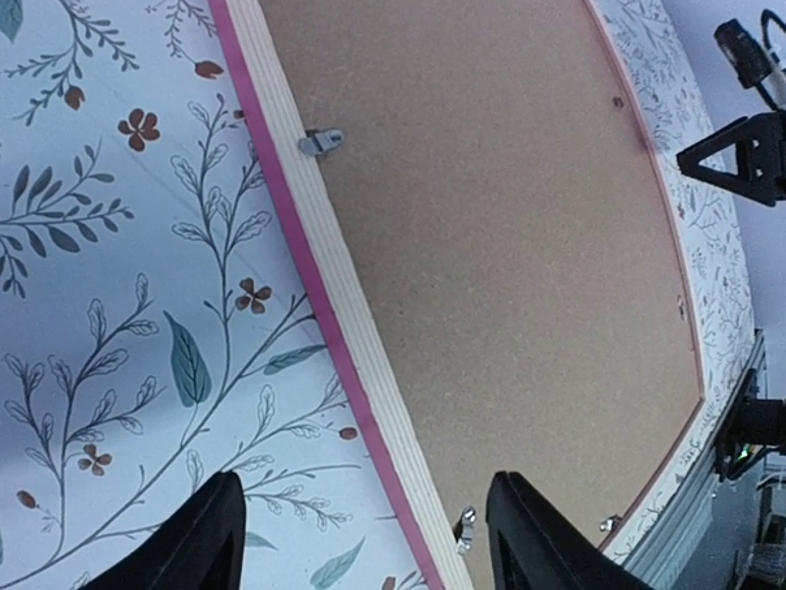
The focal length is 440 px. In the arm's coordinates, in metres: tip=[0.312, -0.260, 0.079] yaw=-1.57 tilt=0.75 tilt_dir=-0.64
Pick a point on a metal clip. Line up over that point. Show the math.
Metal clip: pixel (322, 141)
Where the gripper would land: (269, 430)
Error right in the picture ≈ 0.012 m
Error up in the picture ≈ 0.111 m
Picture right, in the arm's axes = (cos(yaw), sin(yaw)) = (cos(-1.57), sin(-1.57)) = (0.001, -1.000)
Picture up, in the arm's axes = (-sin(yaw), cos(yaw)) = (1.000, 0.001)
Move = error right × picture right + error up × picture up = 0.012 × (0.001, -1.000) + 0.111 × (1.000, 0.001) = (0.111, -0.012) m
New position = tip + move = (0.312, -0.260) + (0.111, -0.012) = (0.423, -0.272) m
Distance to move = √(0.111² + (-0.012)²) = 0.112 m
Lined up to begin with (within 0.02 m)? 0.112 ≥ 0.02, so no
